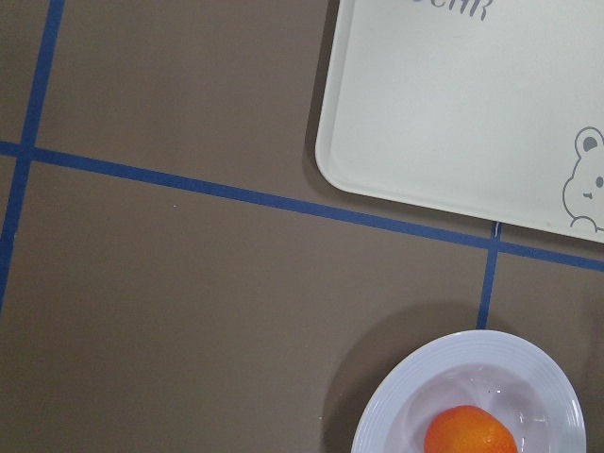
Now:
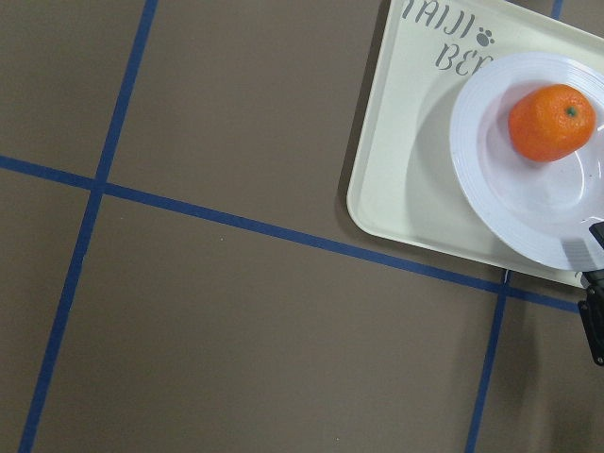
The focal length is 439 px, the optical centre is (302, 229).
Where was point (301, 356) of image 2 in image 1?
[274, 331]
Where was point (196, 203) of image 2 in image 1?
[142, 166]
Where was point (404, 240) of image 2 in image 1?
[382, 195]
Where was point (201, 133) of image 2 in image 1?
[142, 85]
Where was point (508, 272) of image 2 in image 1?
[498, 225]
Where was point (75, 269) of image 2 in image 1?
[6, 249]
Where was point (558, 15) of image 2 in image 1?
out of view
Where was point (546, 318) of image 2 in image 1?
[542, 273]
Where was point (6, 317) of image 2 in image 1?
out of view
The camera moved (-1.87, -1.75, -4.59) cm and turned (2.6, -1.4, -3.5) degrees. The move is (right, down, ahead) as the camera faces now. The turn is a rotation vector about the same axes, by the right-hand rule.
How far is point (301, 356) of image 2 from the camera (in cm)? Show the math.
In image 1: (274, 331)
Lens distortion: small
With the camera's turn undone = (274, 331) rotated by (-2.6, 1.4, 3.5) degrees = (278, 350)
Disparity in x = 278 − 301 = -23 px
Pixels from centre = 278 − 302 = -24 px
Depth = (focal length × move right − pixels from centre × move ahead) ÷ disparity = (439 × (-1.87) − (-24) × (-4.59)) ÷ (-23) = (-820.93 − 110.16) ÷ (-23) = -931.09 ÷ (-23) = 40.5 cm
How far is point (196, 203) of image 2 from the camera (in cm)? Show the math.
In image 1: (142, 166)
Lens distortion: small
With the camera's turn undone = (142, 166) rotated by (-2.6, 1.4, 3.5) degrees = (158, 177)
Disparity in x = 158 − 196 = -38 px
Pixels from centre = 158 − 302 = -144 px
Depth = (focal length × move right − pixels from centre × move ahead) ÷ disparity = (439 × (-1.87) − (-144) × (-4.59)) ÷ (-38) = (-820.93 − 660.96) ÷ (-38) = -1481.89 ÷ (-38) = 39.0 cm
